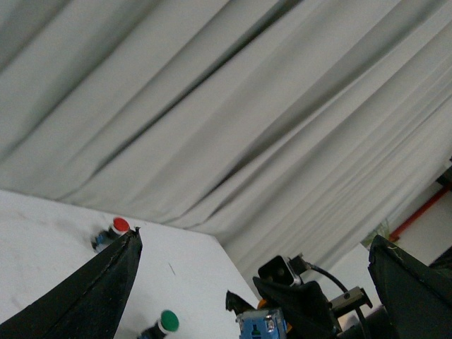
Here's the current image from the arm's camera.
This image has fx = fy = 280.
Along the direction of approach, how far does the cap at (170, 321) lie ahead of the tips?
20.3 cm
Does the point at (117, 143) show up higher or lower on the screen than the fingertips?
higher
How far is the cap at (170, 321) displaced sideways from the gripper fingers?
10.2 cm left
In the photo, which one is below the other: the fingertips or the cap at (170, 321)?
the cap at (170, 321)
